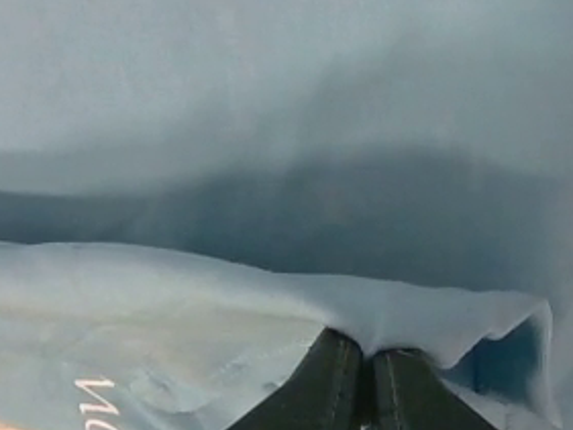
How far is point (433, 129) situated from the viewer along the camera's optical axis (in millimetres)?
193

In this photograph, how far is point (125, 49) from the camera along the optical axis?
0.705ft

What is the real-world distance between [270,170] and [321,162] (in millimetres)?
16

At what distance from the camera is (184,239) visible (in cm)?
24.8

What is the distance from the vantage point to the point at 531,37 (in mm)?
171

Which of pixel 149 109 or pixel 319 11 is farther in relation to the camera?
pixel 149 109

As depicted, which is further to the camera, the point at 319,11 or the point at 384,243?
the point at 384,243

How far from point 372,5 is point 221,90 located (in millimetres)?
49

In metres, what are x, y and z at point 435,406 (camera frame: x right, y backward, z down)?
(0.019, -0.097, 0.024)

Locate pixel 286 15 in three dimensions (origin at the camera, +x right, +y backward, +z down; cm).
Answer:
(0.1, -19.3, -4.7)

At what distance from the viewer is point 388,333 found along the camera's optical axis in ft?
0.458

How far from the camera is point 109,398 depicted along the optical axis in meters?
0.268

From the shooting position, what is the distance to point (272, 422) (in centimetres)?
9.4

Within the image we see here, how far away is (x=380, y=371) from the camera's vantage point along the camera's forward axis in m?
0.125

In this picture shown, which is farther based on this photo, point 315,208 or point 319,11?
point 315,208

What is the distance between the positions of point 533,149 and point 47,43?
0.131 m

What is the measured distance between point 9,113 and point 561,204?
0.521 feet

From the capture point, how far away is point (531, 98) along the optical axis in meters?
0.178

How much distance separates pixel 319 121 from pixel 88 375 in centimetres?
12.1

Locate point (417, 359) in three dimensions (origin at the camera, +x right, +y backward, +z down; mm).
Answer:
(20, -117, 22)
